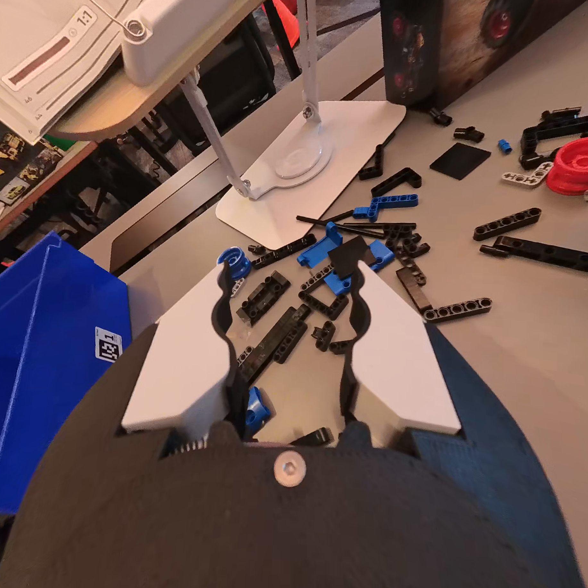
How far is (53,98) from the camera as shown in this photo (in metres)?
0.141

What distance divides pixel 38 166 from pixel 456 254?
1922 mm

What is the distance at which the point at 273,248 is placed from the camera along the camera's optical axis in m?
0.269

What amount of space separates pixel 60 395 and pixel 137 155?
368.6cm

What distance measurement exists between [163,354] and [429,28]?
0.308 metres

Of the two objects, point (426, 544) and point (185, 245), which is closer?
point (426, 544)

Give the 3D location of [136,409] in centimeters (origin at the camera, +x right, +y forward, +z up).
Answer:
(-3.9, 6.4, -2.8)

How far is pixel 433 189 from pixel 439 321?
12.3cm

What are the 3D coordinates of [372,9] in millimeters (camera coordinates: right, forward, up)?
(640, 2064, 2334)

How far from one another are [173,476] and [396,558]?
3.9 cm

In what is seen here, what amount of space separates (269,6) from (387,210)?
185.3cm

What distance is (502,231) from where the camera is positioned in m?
0.179

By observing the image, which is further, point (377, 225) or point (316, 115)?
point (316, 115)

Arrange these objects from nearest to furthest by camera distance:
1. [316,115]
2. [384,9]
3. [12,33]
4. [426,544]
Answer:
[426,544] → [12,33] → [384,9] → [316,115]

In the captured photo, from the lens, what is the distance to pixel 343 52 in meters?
0.412

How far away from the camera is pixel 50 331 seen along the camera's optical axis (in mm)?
213

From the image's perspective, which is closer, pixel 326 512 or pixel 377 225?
pixel 326 512

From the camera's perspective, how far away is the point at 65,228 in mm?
2103

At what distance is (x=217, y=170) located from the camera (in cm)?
41.3

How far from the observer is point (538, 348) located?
14.7 centimetres

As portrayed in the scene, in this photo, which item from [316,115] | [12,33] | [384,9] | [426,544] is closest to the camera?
[426,544]

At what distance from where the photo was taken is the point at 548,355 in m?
0.144

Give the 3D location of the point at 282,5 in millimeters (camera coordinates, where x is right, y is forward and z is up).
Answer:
(-105, 2298, 2639)
